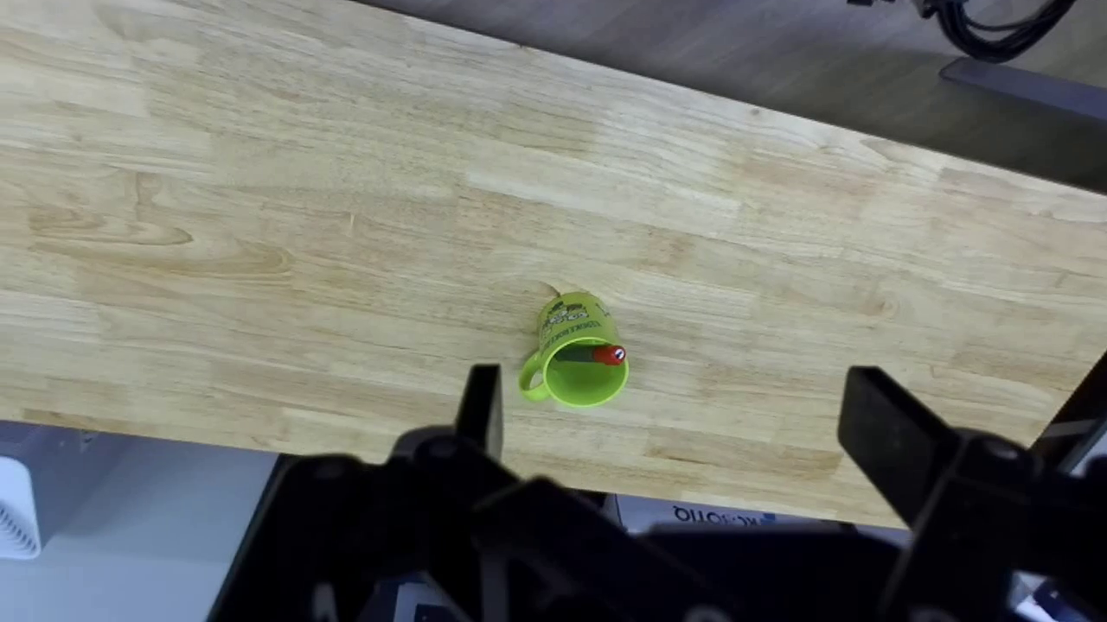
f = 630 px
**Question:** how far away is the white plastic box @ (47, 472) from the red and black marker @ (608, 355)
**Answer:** 103.1 cm

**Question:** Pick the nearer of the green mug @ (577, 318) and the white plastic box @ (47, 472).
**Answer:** the green mug

